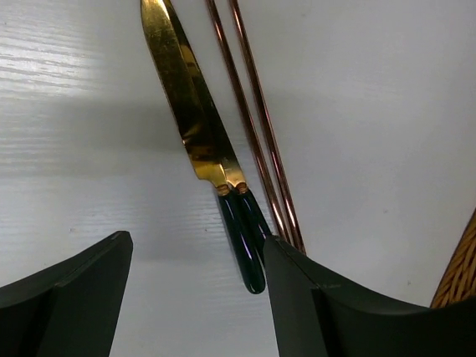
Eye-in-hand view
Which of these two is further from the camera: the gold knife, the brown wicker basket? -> The brown wicker basket.
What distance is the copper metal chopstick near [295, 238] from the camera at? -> 8.9 inches.
